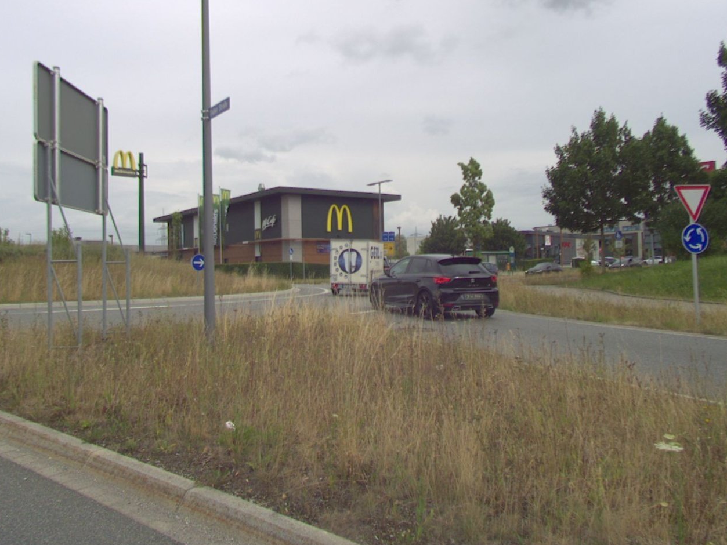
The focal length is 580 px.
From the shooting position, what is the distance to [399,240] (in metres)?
39.2

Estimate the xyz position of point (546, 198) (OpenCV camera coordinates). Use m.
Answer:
(9.55, -3.84, 31.21)

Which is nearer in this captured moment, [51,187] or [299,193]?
[51,187]

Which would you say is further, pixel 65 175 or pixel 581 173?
pixel 581 173

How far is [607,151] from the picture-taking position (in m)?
28.4

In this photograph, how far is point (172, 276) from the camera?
75.4 ft

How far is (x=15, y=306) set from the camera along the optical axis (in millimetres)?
14802

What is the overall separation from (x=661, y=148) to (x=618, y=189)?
307 inches

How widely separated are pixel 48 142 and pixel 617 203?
89.6ft

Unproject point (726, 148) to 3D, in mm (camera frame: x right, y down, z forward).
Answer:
(10750, -3625, 17985)

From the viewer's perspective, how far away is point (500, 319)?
13.3 metres

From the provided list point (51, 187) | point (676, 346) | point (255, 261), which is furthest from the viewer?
point (255, 261)

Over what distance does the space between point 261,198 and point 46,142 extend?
5592cm

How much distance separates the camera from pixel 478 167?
27.8 metres

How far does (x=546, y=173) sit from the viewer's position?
1249 inches

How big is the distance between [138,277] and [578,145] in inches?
894

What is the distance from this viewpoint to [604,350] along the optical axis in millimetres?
8759

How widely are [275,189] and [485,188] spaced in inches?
1371

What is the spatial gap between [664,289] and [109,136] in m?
18.3

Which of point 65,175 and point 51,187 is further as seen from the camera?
point 65,175

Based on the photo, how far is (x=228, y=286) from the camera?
23.0m

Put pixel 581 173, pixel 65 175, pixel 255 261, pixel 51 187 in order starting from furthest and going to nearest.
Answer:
pixel 255 261 > pixel 581 173 > pixel 65 175 > pixel 51 187

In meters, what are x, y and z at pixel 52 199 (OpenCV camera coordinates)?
(-3.75, -0.86, 6.68)
